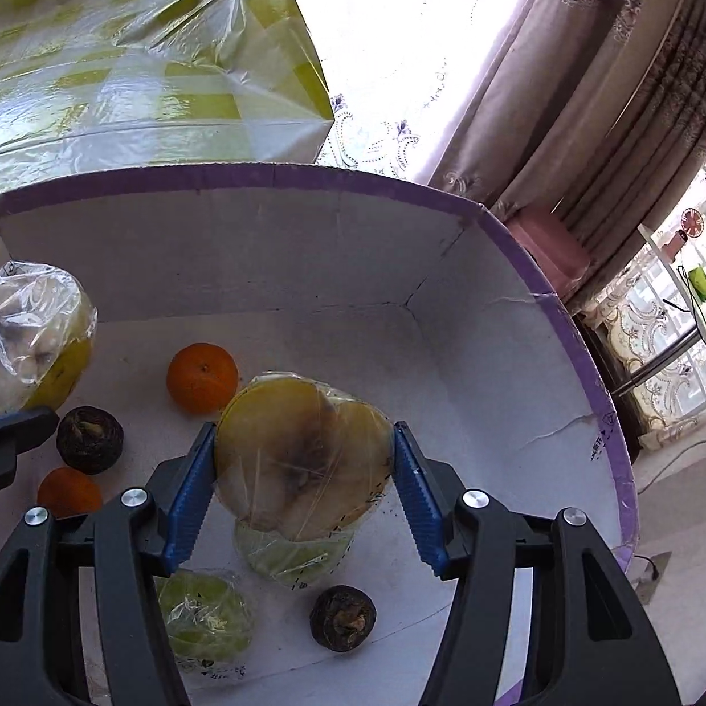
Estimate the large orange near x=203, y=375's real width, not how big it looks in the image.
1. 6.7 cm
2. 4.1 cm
2

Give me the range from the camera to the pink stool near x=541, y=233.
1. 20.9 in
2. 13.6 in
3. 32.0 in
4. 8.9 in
3

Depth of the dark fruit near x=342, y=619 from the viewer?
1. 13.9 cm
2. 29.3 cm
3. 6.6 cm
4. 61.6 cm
1

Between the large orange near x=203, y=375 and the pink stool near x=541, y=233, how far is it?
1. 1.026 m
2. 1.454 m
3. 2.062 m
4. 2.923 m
1

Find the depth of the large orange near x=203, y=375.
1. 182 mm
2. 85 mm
1

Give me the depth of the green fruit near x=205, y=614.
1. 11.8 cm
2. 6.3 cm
1

